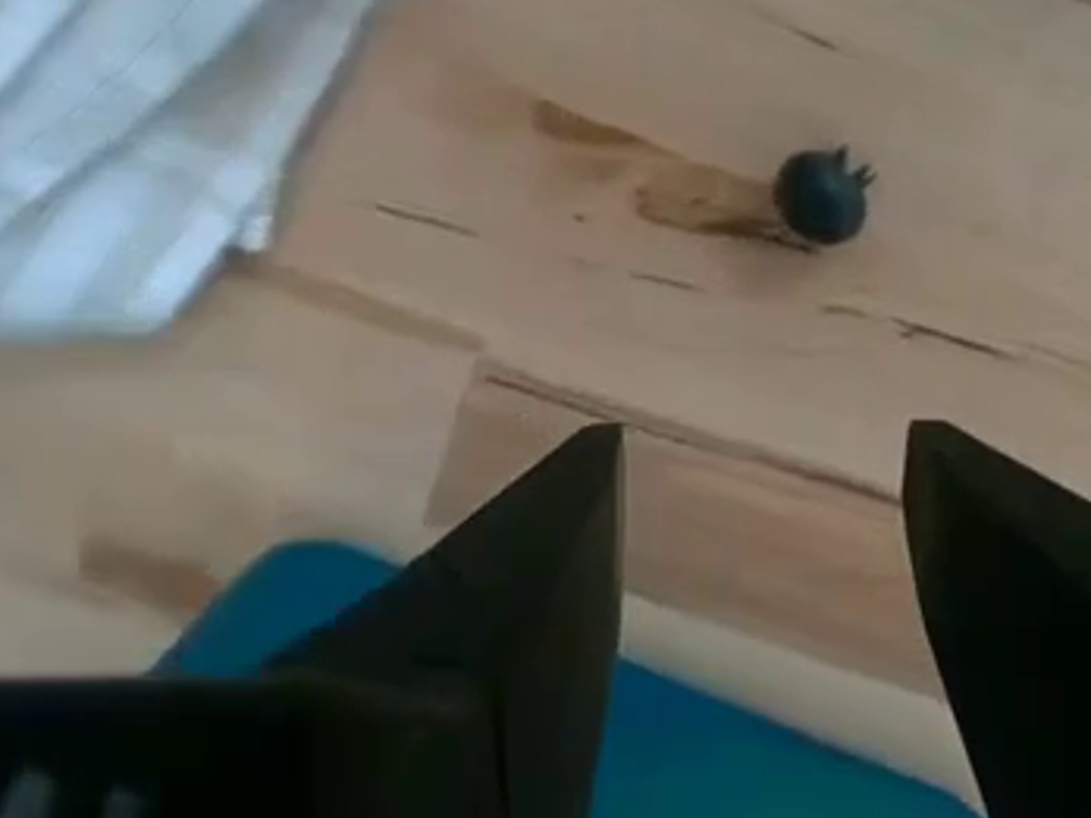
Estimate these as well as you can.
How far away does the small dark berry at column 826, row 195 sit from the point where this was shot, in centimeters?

15.3 centimeters.

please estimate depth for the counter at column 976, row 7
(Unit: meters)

0.151 meters.

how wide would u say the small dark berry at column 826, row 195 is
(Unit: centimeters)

1.4 centimeters.

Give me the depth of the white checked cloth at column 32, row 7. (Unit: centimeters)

13.9 centimeters.

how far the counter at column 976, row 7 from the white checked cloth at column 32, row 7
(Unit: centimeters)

13.4 centimeters.

